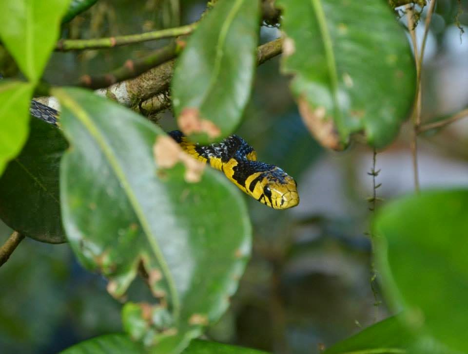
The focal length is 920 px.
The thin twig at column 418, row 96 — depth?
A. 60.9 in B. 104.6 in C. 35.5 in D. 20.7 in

C

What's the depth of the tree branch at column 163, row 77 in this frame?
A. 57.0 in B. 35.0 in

B

